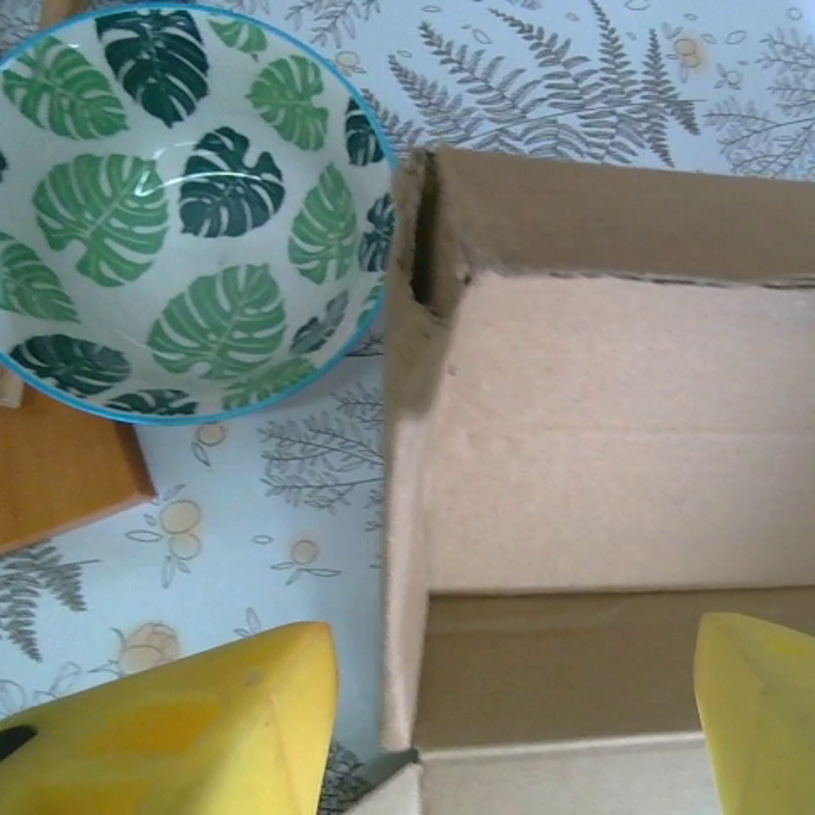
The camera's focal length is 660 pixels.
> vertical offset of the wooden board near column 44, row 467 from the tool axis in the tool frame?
Down by 3.3 centimeters
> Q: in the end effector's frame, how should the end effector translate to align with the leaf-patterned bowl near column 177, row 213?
Left by 11.4 centimeters, up by 3.4 centimeters
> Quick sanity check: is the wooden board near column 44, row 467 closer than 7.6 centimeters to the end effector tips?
No
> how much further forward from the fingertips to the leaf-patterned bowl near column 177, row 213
16.1 centimeters
